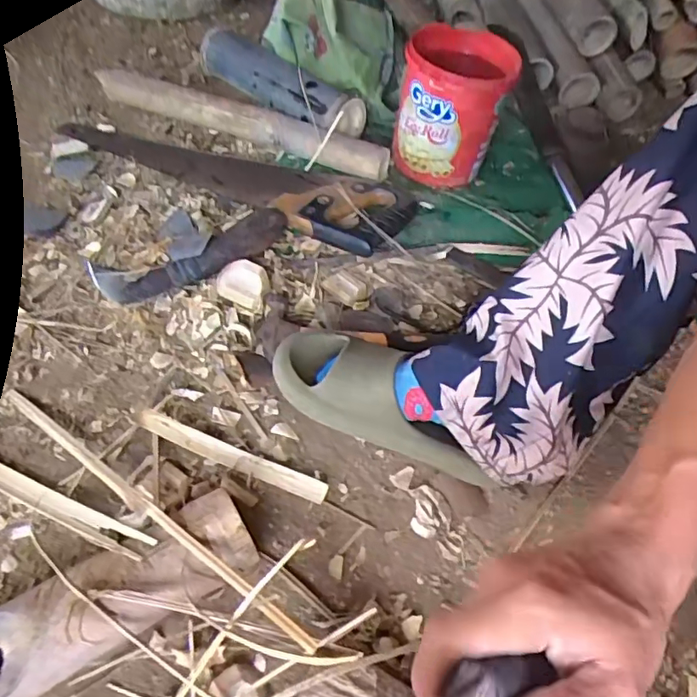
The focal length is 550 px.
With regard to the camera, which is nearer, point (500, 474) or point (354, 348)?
point (500, 474)

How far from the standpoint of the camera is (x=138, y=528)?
439 millimetres

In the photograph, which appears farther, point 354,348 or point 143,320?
point 143,320

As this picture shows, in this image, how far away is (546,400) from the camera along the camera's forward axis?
43.8 cm

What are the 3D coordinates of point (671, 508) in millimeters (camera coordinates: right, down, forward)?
(157, 78, 270)

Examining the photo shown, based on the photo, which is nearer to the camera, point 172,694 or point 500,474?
point 172,694

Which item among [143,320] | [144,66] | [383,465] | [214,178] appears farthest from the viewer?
[144,66]

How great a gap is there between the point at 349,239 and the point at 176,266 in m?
0.194

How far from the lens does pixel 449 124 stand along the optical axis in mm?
685

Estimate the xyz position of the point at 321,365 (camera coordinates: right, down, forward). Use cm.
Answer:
(-2.5, 1.6, 52.6)

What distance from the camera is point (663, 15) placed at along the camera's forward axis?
92.1cm

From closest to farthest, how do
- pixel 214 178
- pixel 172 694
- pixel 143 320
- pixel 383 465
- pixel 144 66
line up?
pixel 172 694 → pixel 383 465 → pixel 143 320 → pixel 214 178 → pixel 144 66

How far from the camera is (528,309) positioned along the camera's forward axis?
1.486ft

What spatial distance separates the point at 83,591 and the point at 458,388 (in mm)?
319

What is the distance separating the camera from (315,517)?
0.486 metres

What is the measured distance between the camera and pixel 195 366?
566 mm

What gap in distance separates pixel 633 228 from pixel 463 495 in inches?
10.45

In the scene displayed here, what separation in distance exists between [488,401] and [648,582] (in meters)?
0.210

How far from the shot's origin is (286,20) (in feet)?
2.567

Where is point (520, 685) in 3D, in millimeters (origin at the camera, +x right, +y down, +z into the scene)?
(70, 137, 225)

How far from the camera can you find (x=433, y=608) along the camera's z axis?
0.450 meters

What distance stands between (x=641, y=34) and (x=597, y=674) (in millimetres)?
1038

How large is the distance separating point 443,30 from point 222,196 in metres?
0.360
